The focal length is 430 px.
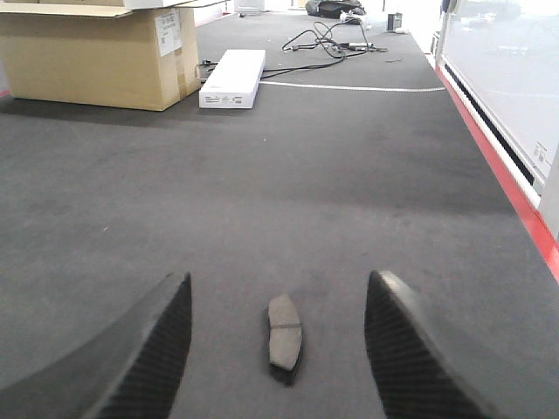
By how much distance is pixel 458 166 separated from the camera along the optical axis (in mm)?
834

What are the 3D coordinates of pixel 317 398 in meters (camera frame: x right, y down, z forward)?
(0.034, 0.183, 0.392)

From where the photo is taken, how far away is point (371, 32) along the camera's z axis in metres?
2.328

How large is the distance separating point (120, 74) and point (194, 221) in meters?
0.618

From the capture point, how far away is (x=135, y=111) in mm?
1119

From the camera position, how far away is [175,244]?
599 mm

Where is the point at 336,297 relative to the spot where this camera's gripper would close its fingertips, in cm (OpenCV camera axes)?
(6.7, 8.9, 38.8)

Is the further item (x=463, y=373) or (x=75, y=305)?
(x=75, y=305)

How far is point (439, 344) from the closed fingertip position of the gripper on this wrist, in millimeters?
49

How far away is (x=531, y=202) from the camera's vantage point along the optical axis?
711 millimetres

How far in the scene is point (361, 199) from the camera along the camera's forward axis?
0.717 metres

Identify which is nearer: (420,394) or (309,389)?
(420,394)

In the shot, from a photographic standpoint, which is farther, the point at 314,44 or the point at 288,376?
the point at 314,44

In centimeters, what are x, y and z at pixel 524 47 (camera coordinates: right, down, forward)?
(50.0, -30.5, 89.0)

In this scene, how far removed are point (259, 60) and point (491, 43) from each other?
68.9 centimetres

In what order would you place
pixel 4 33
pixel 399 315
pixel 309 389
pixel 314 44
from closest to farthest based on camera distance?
pixel 399 315, pixel 309 389, pixel 4 33, pixel 314 44

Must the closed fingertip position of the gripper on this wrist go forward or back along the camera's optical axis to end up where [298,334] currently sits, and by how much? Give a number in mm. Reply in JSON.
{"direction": "forward", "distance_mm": 327}

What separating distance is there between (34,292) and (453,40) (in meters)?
1.564

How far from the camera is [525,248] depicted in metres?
0.596

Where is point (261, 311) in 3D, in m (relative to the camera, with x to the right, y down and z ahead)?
(-0.020, 0.130, 0.488)

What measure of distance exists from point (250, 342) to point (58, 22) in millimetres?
971

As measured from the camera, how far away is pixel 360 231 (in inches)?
24.83

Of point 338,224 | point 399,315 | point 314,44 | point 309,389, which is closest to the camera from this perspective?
point 399,315

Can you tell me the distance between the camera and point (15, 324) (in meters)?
0.470

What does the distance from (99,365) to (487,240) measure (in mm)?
630

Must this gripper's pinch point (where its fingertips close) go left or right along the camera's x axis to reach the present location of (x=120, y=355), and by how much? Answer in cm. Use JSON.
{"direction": "left", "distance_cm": 2.8}

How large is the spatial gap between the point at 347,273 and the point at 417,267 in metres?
0.093
